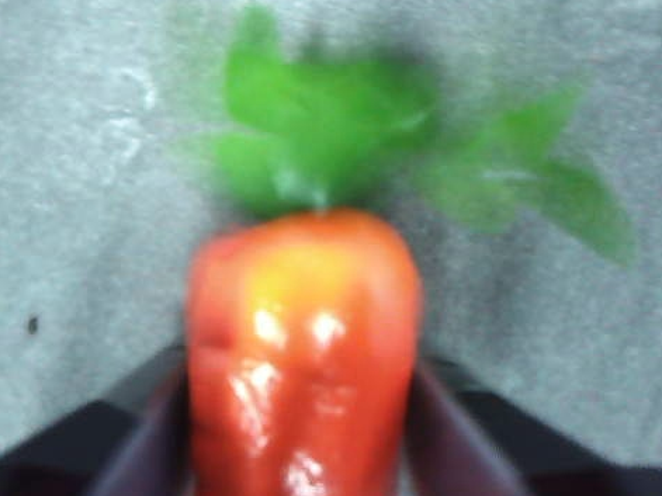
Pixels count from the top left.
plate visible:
no
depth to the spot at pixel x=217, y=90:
14.4 centimeters
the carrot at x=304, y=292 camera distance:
9.8 centimeters
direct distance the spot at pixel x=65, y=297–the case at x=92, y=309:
not found
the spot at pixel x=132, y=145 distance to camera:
14.2 centimeters
